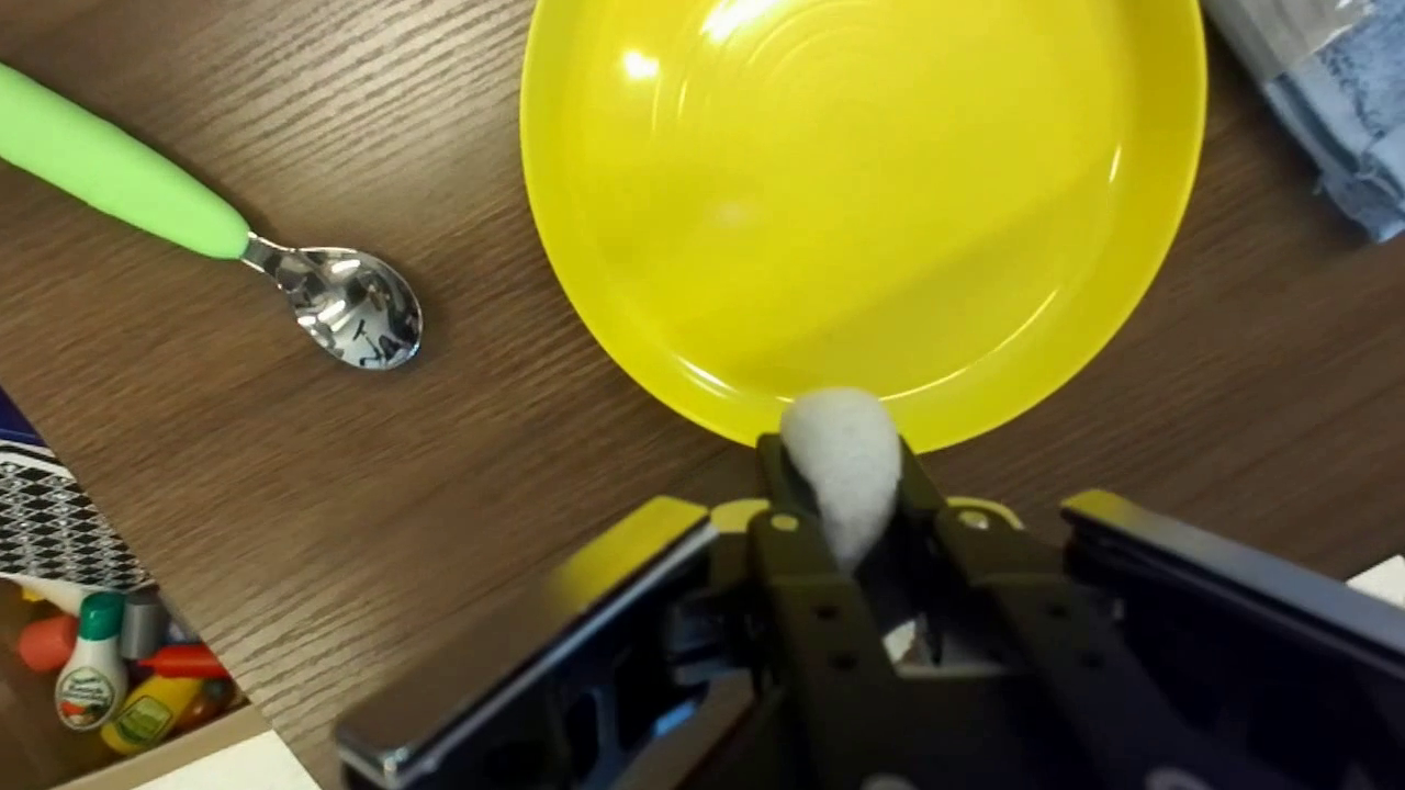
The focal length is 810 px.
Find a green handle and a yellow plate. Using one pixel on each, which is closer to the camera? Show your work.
Green handle: at (60, 144), depth ≈ 19.8 cm
Yellow plate: at (861, 184), depth ≈ 23.2 cm
Depths: 19.8 < 23.2
Closer: green handle
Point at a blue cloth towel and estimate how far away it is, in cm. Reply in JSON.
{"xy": [1339, 94], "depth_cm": 22.2}
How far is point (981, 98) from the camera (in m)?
0.230
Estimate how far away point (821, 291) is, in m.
0.237
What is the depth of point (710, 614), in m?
0.109
